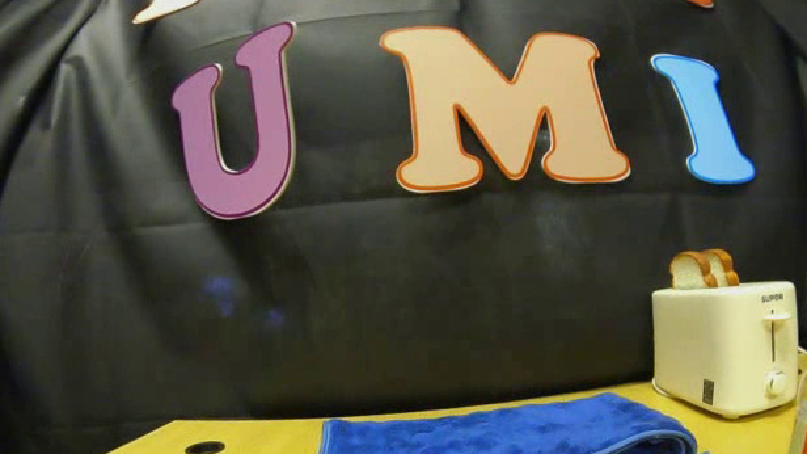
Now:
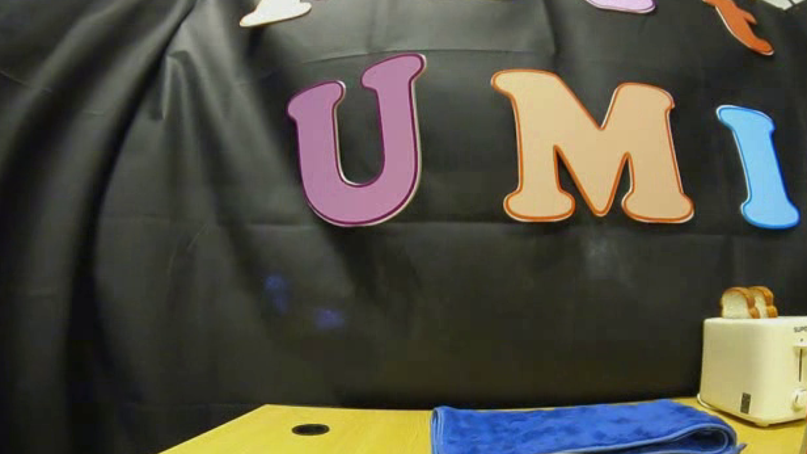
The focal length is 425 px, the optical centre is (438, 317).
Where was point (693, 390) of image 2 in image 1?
[647, 375]
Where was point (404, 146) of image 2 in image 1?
[277, 120]
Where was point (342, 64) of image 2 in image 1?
[226, 47]
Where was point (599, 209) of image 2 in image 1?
[514, 172]
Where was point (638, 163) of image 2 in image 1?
[559, 117]
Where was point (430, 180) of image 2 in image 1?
[313, 156]
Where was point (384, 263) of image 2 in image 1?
[273, 255]
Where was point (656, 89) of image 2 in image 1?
[577, 39]
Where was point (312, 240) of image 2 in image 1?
[201, 238]
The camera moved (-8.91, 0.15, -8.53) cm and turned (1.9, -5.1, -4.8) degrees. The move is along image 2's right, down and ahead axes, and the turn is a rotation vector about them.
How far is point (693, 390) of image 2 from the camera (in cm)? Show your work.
Match in image 1: (647, 375)
Lens distortion: too large to triangulate
Estimated depth: about 66.9 cm
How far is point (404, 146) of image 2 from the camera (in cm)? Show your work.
Match in image 1: (277, 120)
Lens distortion: too large to triangulate
Estimated depth: about 57.5 cm
